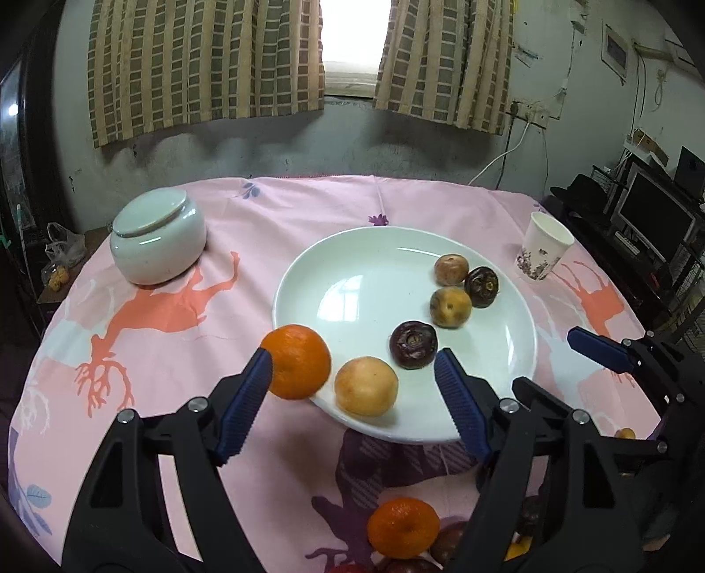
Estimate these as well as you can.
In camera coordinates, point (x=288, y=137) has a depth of 824 millimetres.
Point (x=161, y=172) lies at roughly 798 millimetres from the camera.
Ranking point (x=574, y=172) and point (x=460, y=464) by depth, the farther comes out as point (x=574, y=172).
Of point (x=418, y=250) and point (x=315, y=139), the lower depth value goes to point (x=418, y=250).
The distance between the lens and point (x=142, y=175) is 781 millimetres.
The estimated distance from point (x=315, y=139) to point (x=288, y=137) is 94 millimetres.
